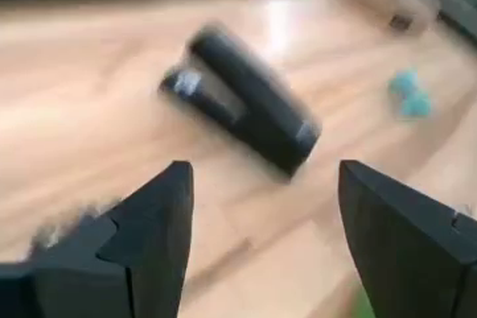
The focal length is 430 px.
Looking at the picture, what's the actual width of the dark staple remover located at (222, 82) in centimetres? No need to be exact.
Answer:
5 cm
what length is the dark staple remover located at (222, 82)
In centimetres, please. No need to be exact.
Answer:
11 cm
